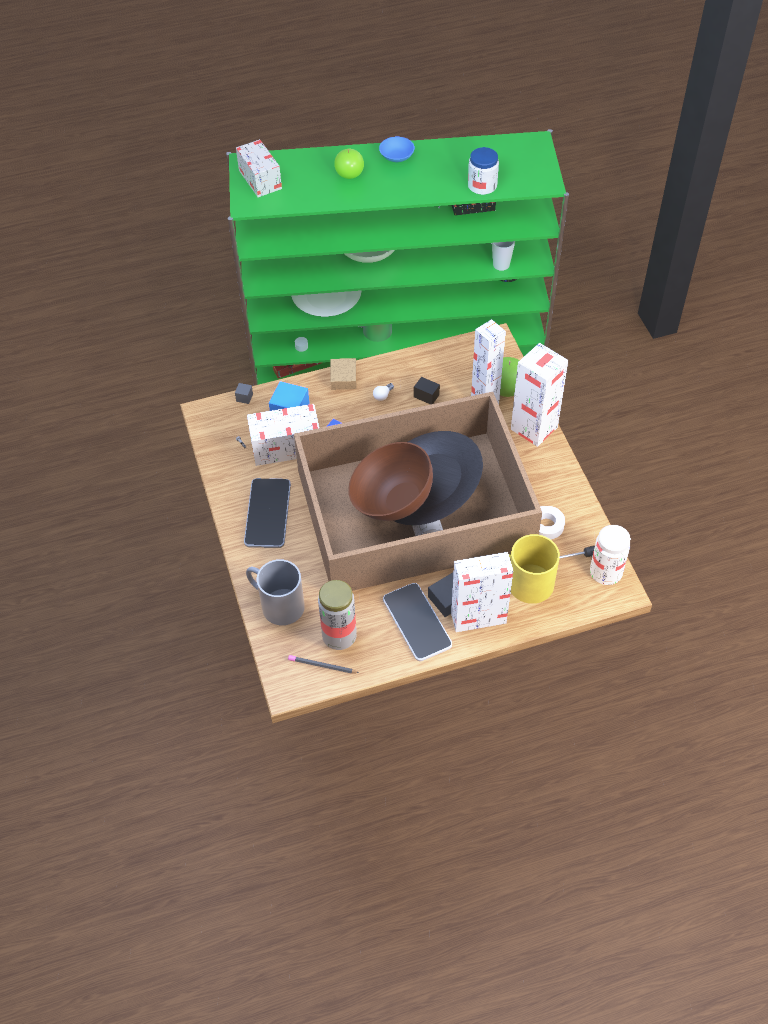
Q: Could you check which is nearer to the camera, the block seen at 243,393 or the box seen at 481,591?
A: the box
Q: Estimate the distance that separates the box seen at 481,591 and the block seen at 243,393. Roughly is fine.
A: 0.7 metres
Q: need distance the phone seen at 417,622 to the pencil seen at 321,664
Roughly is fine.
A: 0.2 metres
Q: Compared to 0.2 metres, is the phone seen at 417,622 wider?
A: nope
